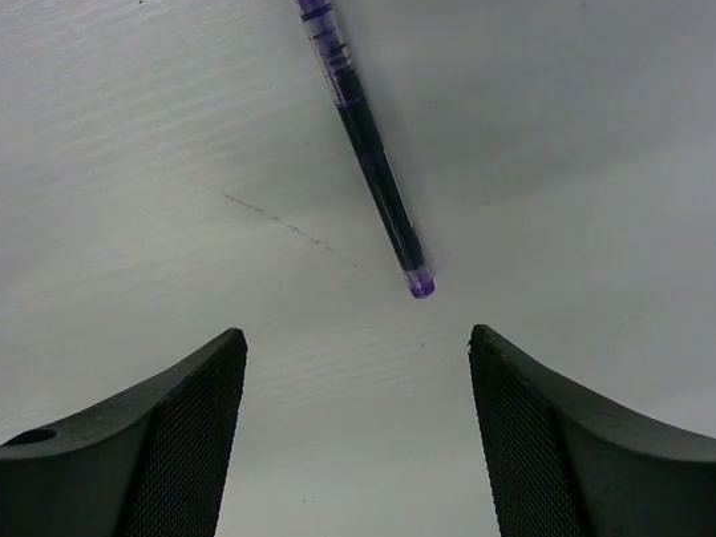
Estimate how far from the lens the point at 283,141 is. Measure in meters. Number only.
0.175
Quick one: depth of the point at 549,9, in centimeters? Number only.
16.2
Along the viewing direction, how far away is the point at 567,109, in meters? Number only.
0.177
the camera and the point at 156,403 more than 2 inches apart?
yes
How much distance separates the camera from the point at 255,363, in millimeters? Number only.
219
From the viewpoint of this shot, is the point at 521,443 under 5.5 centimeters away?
no
